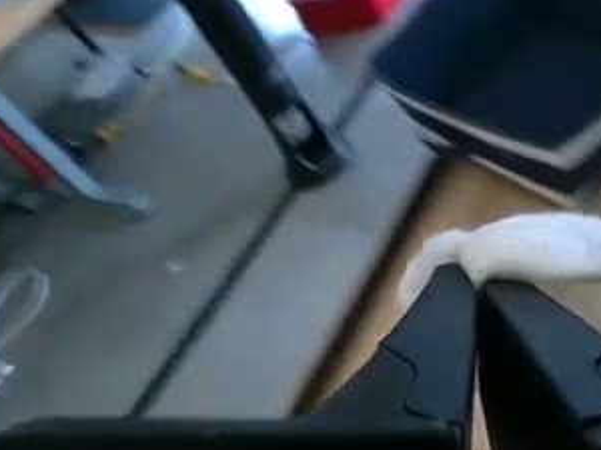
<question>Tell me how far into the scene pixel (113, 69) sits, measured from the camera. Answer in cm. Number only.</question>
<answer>369.4</answer>
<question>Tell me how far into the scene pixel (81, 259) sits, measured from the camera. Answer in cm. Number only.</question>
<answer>264.9</answer>
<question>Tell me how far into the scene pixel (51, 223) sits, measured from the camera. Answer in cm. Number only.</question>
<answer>297.3</answer>
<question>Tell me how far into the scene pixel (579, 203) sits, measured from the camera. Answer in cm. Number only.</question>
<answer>61.9</answer>
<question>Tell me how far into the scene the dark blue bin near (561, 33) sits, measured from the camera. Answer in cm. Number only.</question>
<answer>79.1</answer>
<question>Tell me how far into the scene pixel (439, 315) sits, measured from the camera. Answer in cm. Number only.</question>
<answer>8.3</answer>
